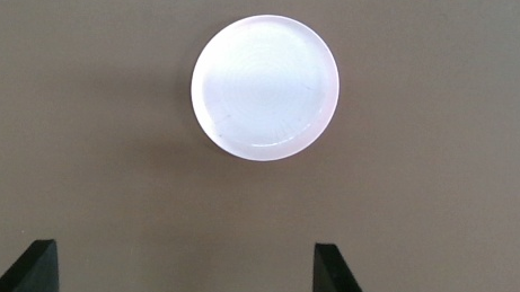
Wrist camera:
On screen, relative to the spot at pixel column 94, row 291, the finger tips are higher.
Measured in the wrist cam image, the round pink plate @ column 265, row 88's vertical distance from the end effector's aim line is 2.0 cm up.
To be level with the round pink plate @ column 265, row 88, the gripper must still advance 40.4 cm.
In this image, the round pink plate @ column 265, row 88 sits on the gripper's right.
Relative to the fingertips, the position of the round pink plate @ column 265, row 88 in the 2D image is higher.
